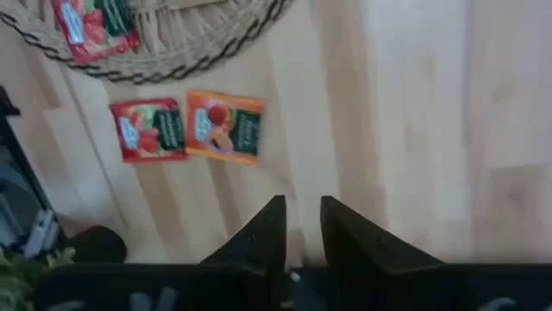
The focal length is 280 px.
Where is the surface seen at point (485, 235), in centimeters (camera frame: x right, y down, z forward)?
(20.3, 7.6, 27.0)

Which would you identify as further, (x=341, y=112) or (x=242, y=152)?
(x=242, y=152)

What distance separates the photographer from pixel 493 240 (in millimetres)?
270

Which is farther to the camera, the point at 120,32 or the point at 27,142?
the point at 27,142

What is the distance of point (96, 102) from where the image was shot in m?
0.290

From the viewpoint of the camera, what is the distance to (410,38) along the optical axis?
22.5 cm

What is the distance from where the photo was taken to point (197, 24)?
24.4cm

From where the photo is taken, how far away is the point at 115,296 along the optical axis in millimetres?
36

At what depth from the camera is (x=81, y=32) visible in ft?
0.845

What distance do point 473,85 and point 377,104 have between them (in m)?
0.077

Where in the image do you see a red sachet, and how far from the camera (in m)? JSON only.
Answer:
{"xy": [148, 130], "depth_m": 0.283}

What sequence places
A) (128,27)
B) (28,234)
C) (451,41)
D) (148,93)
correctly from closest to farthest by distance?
1. (451,41)
2. (128,27)
3. (148,93)
4. (28,234)

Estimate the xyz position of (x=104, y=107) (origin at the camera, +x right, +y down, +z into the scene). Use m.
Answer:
(-0.180, -0.052, 0.290)

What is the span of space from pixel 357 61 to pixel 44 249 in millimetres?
424

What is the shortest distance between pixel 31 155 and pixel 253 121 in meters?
0.275

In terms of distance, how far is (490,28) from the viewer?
214 millimetres

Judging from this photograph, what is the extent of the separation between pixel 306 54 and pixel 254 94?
0.195 ft

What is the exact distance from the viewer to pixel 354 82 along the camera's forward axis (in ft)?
0.800
